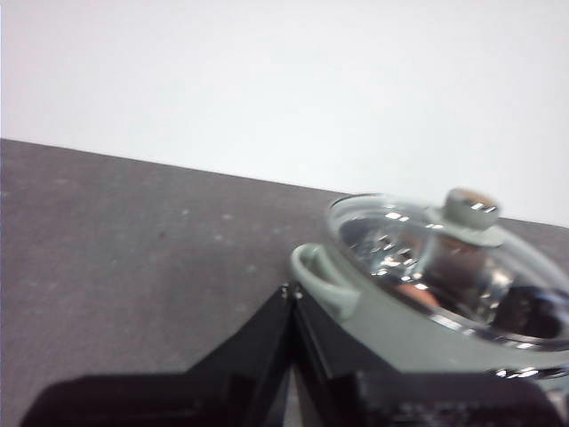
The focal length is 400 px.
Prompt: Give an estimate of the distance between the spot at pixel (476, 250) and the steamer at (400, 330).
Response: About 114 mm.

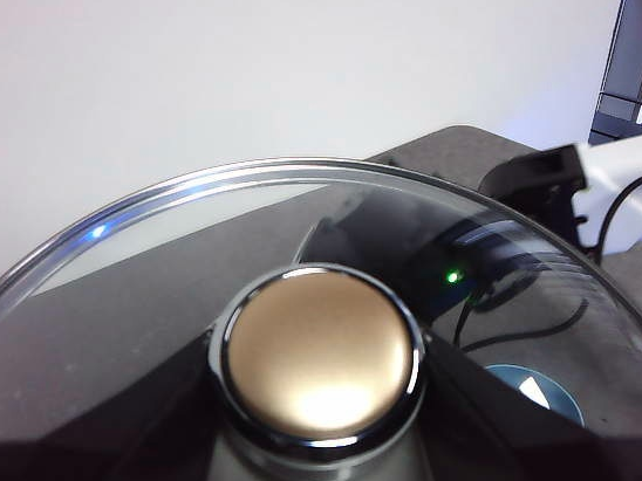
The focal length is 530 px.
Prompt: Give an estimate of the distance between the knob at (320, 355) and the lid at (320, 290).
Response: About 15 mm.

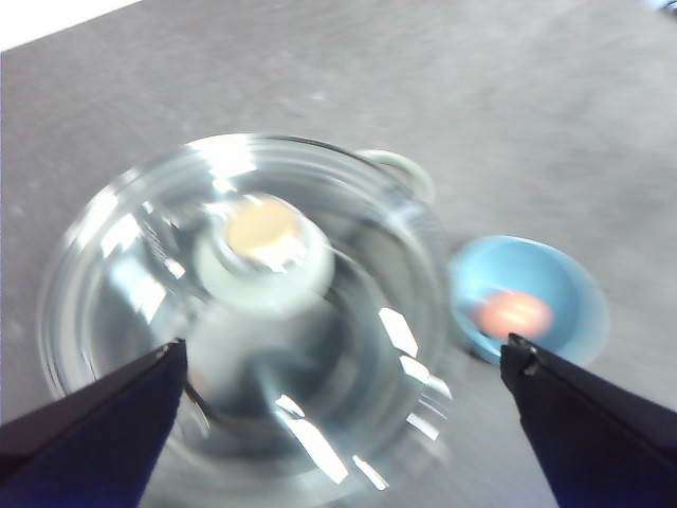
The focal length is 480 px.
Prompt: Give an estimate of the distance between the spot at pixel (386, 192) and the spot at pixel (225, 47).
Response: About 387 mm.

